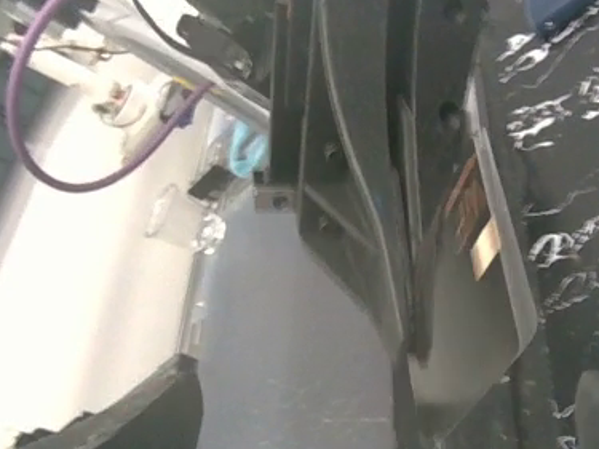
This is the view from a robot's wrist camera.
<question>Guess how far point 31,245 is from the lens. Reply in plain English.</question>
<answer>In camera coordinates, point 31,245 has a depth of 2.42 metres.</answer>
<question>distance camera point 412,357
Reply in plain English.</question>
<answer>Point 412,357 appears at a camera distance of 0.22 metres.</answer>
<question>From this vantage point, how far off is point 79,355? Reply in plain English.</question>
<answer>Seen from the camera, point 79,355 lies at a depth of 1.73 metres.</answer>
